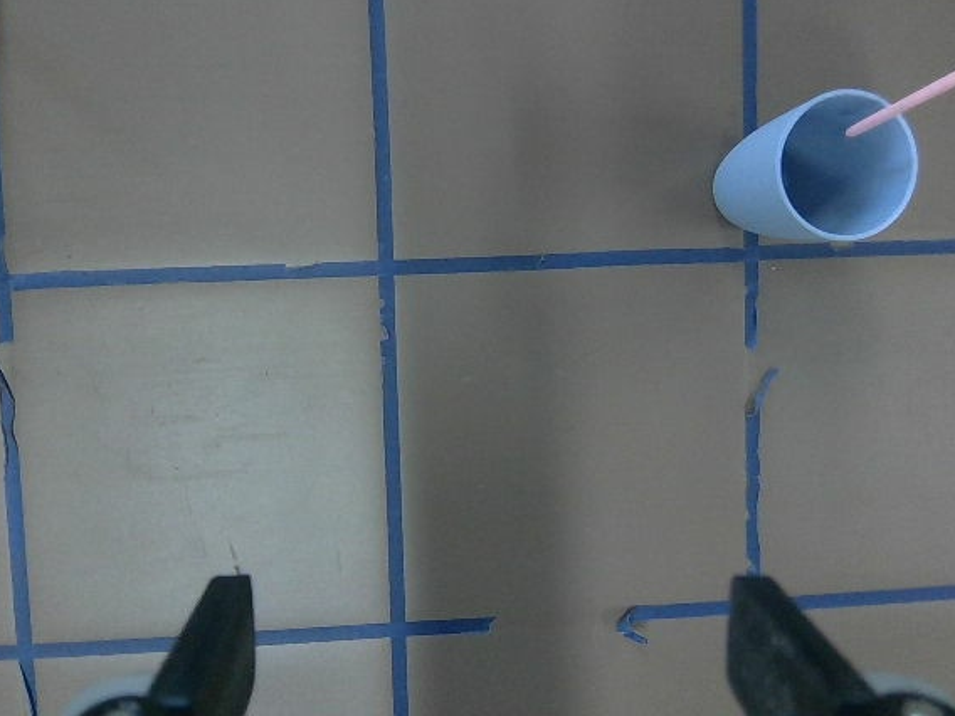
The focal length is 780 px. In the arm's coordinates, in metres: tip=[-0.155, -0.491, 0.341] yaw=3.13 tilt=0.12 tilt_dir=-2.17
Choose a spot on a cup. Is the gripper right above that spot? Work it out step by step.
Cup: at (796, 179)
Spot straight below the gripper: (413, 398)
Error right in the image ≈ 0.249 m
Error up in the image ≈ 0.137 m
Image right, in the arm's axes = (cos(yaw), sin(yaw)) = (cos(3.13), sin(3.13)) = (-1.000, 0.012)
Image up, in the arm's axes = (-sin(yaw), cos(yaw)) = (-0.012, -1.000)
Move = error right · image right + error up · image up = 0.249 · (-1.000, 0.012) + 0.137 · (-0.012, -1.000) = (-0.251, -0.134) m
Target = tip + move = (-0.155, -0.491) + (-0.251, -0.134) = (-0.406, -0.625) m
Distance to move = √((-0.251)² + (-0.134)²) = 0.285 m
Lined up (within 0.02 m)? 0.285 ≥ 0.02, so no
